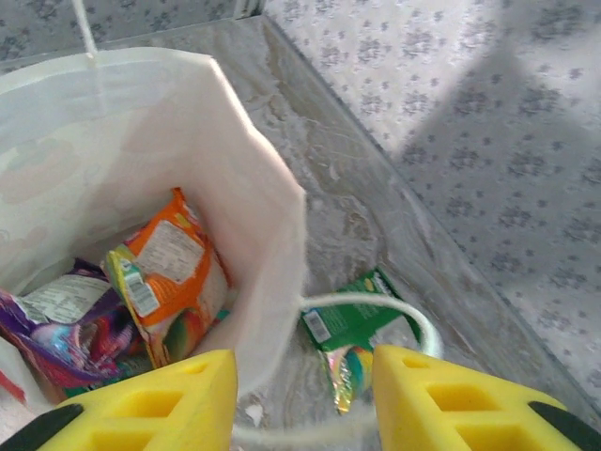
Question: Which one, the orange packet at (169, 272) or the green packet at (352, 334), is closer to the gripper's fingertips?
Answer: orange packet

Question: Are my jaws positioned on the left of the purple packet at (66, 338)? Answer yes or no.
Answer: No

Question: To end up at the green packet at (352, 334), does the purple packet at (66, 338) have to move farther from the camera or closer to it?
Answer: farther

